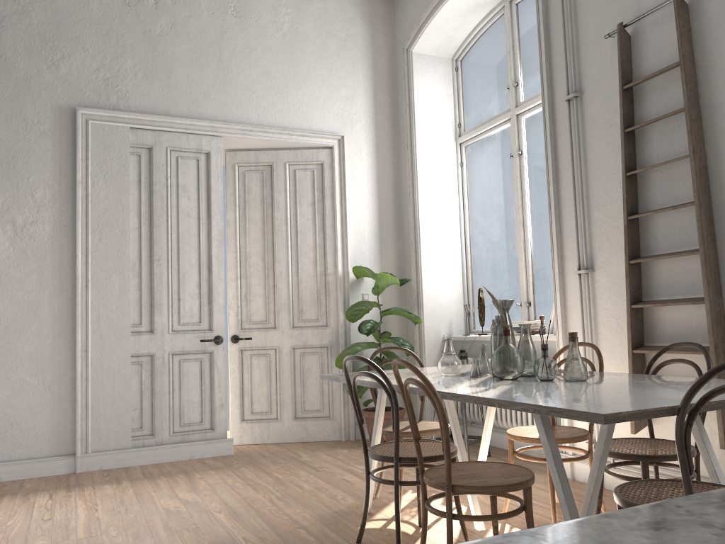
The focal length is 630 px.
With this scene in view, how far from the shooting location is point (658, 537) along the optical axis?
0.26m

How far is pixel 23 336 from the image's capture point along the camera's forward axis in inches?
191

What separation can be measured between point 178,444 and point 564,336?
10.6 feet

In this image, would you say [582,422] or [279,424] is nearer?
[582,422]

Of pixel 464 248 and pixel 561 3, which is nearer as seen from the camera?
pixel 561 3

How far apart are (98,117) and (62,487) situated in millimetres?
2928

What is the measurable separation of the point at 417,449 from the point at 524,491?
0.45 meters

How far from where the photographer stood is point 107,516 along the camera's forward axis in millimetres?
3668

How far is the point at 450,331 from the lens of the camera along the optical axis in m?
6.06

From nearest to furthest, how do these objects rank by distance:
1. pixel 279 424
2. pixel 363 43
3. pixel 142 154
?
pixel 142 154 → pixel 279 424 → pixel 363 43

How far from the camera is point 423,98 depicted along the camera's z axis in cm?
617

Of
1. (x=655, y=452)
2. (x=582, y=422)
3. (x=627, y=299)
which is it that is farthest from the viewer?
(x=582, y=422)

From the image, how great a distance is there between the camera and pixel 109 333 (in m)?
5.12

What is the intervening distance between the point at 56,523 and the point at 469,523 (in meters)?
2.31

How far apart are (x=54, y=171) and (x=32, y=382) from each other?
1.68m

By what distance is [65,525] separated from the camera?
11.6ft

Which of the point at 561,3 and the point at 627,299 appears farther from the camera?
the point at 561,3

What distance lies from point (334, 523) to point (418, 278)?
9.93ft

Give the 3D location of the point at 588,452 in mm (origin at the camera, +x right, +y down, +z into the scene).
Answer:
(1204, 934, 3341)

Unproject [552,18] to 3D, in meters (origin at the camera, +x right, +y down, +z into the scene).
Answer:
(1.32, -1.80, 4.36)

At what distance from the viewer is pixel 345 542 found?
10.1 feet

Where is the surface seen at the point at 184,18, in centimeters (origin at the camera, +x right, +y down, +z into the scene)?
(-159, -231, 561)

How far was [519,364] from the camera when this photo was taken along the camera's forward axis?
2861 mm
